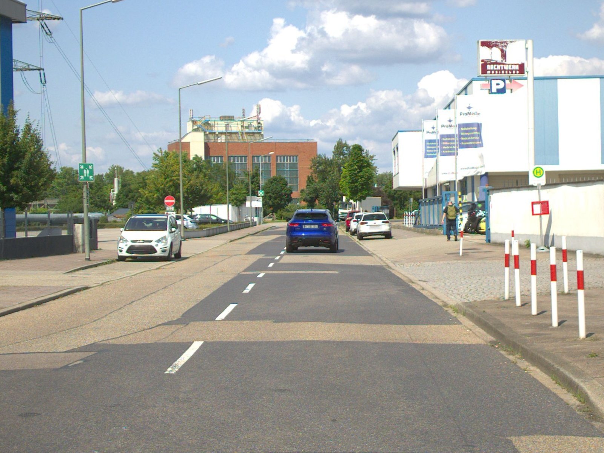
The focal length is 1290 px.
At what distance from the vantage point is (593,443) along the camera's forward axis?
9.04m

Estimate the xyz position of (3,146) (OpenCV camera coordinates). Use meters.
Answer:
(-11.42, -3.04, 49.59)

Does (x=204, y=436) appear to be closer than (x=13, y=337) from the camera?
Yes

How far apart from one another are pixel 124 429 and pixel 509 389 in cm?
380

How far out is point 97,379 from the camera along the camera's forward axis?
12.5 meters

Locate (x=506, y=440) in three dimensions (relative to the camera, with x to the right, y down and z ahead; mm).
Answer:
(1448, 1510, 9158)

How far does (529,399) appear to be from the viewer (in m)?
11.2

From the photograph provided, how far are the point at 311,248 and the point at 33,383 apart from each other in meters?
36.1

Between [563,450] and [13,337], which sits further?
[13,337]

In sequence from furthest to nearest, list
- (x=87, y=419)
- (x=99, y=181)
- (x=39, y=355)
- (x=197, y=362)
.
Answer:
1. (x=99, y=181)
2. (x=39, y=355)
3. (x=197, y=362)
4. (x=87, y=419)

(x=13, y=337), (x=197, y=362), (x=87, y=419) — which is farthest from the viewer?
(x=13, y=337)

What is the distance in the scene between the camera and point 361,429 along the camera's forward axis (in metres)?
9.51

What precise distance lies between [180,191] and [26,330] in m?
60.8

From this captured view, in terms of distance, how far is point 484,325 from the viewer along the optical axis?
17.6 metres

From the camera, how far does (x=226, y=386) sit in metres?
12.0

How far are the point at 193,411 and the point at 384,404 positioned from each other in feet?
5.30

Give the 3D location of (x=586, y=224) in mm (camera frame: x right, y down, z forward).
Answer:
(8325, -66, 37738)

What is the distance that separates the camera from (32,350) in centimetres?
1611

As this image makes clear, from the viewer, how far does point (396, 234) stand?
230 ft

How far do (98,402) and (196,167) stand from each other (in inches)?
2725

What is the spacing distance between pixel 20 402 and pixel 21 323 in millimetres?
9523

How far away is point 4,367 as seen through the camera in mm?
14058

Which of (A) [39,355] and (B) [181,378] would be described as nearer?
(B) [181,378]
